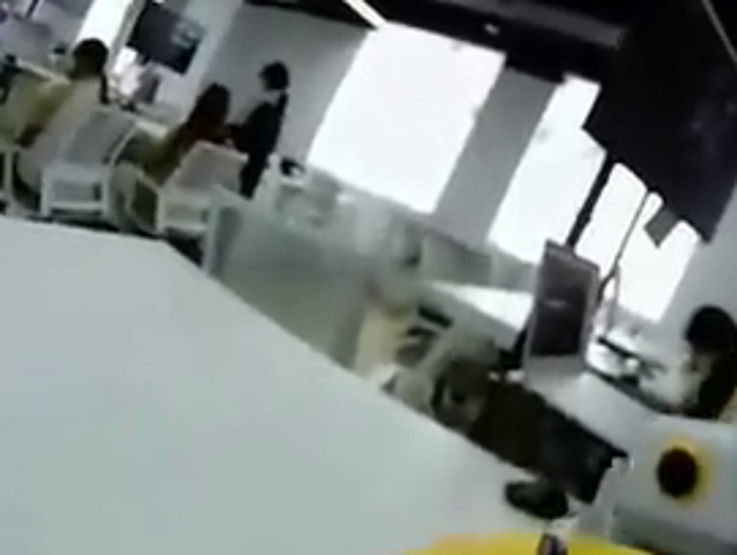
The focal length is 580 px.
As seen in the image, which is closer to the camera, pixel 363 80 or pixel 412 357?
pixel 412 357

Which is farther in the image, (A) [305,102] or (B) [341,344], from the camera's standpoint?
(A) [305,102]

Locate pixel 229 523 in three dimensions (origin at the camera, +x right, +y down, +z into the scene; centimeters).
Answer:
(-14.0, 21.9, 48.8)

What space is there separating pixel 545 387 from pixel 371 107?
4561 mm

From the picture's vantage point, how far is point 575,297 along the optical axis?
1.04 meters

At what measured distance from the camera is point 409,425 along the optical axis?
0.86m

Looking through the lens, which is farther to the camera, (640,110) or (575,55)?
(575,55)

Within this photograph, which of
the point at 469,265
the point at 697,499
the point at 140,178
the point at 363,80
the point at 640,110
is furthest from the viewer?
the point at 363,80

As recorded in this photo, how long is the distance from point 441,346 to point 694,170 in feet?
4.64

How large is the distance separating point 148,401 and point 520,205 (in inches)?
163.67

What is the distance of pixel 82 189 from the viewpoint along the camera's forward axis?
258.8 centimetres

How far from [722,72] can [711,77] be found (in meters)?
0.05

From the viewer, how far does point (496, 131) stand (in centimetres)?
460.5

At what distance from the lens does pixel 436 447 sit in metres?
0.82

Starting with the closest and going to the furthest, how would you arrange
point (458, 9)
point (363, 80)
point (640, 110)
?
point (640, 110) < point (458, 9) < point (363, 80)

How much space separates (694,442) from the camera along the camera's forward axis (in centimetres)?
21.9

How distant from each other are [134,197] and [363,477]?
261.7cm

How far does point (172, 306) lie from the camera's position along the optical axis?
3.066 feet

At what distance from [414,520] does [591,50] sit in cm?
404.4

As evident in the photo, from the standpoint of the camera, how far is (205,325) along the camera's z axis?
915 millimetres

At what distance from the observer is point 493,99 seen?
4.64m

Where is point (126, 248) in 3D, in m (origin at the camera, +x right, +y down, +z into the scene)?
(-0.494, -0.050, 1.085)

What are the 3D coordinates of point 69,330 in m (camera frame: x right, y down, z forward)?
(-0.403, 0.069, 0.685)
